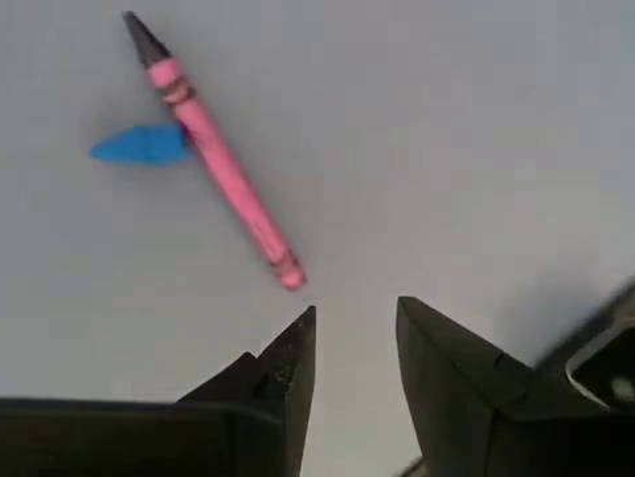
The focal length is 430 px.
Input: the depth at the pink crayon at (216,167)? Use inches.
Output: 4.9 inches
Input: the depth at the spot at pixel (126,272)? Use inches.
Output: 5.2 inches
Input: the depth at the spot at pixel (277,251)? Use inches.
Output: 5.6 inches
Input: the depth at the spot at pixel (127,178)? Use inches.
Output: 4.9 inches
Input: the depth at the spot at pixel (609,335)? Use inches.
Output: 7.7 inches
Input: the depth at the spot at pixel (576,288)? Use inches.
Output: 7.9 inches
